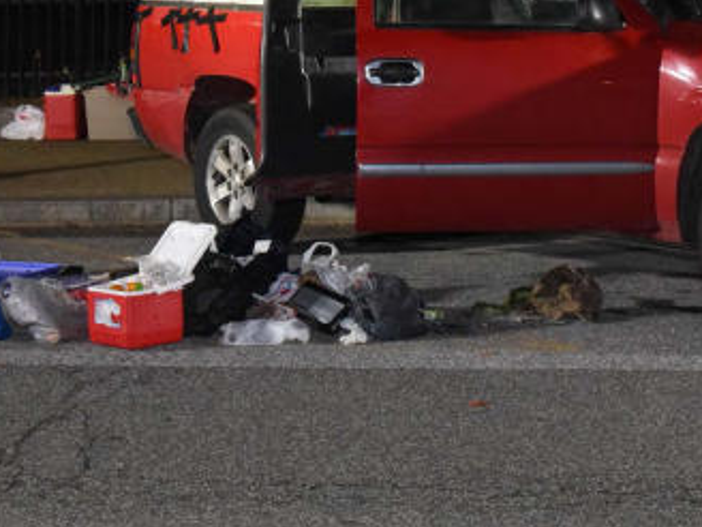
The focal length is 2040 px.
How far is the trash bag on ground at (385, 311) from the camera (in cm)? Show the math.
Endpoints: (350, 313), (426, 314)
True size ≈ 32.3 cm
Apparent size = √((426 − 350)² + (314 − 313)²) = 76 px
Distance from the camera = focal length × true size ÷ apparent size = 2040 × 32.3 ÷ 76 = 867.0 cm
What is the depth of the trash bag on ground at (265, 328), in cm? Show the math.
Endpoints: (219, 336), (311, 329)
True size ≈ 38.2 cm
Apparent size = √((311 − 219)² + (336 − 329)²) = 92 px
Distance from the camera = focal length × true size ÷ apparent size = 2040 × 38.2 ÷ 92 = 847.0 cm
